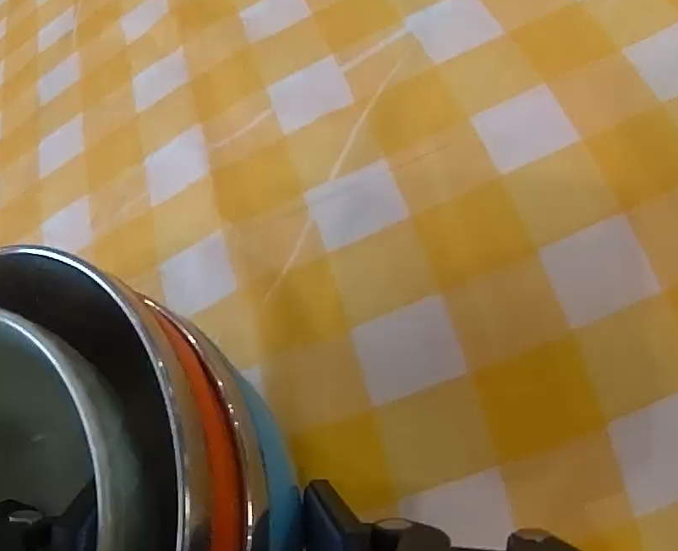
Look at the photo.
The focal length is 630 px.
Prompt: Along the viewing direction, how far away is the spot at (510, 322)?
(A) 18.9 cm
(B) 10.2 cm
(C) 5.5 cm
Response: A

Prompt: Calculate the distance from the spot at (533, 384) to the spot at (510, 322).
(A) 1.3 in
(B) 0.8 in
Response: B

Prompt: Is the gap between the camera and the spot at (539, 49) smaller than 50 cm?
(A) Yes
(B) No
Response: A

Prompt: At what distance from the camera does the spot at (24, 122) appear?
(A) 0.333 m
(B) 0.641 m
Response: A

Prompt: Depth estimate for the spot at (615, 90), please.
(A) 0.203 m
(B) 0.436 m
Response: A

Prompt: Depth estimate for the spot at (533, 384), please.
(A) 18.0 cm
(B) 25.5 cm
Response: A

